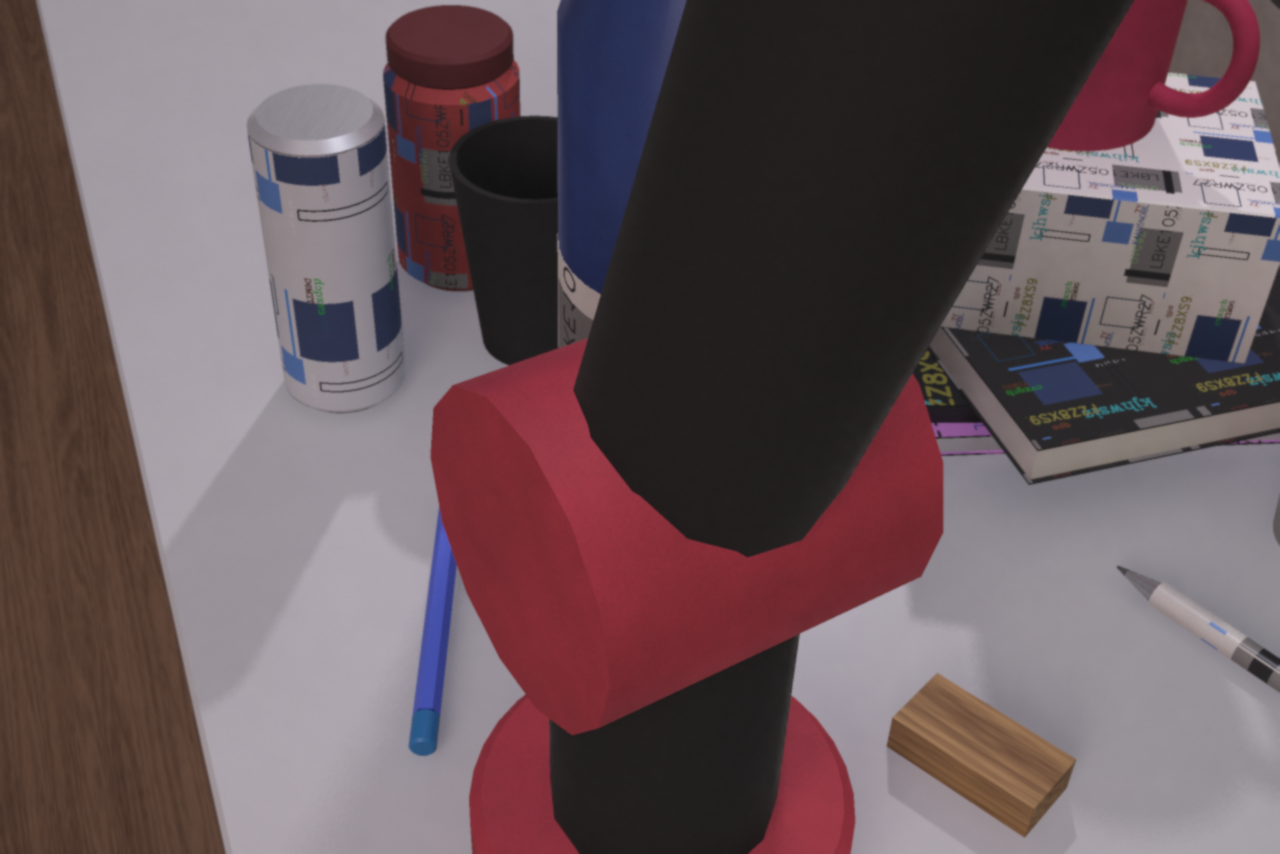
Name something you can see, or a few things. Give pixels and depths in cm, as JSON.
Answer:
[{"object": "can", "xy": [329, 244], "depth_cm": 62.0}, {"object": "block", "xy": [980, 754], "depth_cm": 52.9}]

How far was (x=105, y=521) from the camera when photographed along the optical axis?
1674mm

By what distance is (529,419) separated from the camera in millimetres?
361

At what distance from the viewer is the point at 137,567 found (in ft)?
5.327

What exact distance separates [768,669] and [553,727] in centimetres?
7.2

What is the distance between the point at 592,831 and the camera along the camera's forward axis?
459 mm

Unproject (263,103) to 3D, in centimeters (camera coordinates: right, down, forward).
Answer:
(-14.7, -12.7, 61.5)

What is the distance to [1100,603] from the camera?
1.989 feet

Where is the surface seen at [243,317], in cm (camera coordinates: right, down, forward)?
(-18.5, -5.1, 73.1)

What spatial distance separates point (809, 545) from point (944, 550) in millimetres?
262

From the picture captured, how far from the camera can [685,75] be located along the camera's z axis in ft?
0.906

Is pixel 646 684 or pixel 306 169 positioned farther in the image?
pixel 306 169

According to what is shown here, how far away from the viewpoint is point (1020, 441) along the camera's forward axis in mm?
630

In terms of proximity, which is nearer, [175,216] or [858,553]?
[858,553]

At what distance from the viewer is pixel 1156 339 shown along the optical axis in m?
0.660

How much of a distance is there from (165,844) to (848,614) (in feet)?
3.152

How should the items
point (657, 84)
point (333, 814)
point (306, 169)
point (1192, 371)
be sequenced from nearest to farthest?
point (657, 84) → point (333, 814) → point (306, 169) → point (1192, 371)

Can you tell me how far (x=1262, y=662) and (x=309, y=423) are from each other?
15.46 inches
